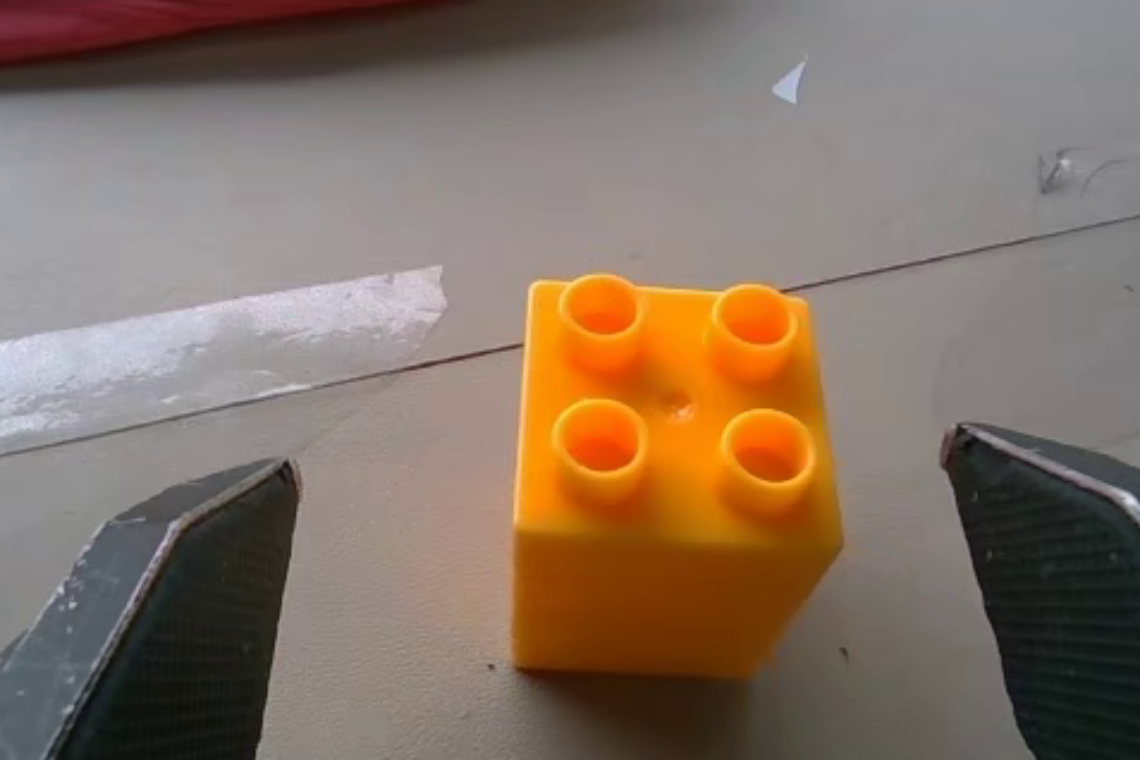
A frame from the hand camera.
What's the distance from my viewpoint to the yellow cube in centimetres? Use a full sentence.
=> The yellow cube sits 9 cm from the camera.
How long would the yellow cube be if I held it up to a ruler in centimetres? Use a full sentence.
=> Lengthwise, the yellow cube comes in at around 5 cm.
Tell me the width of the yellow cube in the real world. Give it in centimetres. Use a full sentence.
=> Side to side, the width of the yellow cube is about 3 cm.
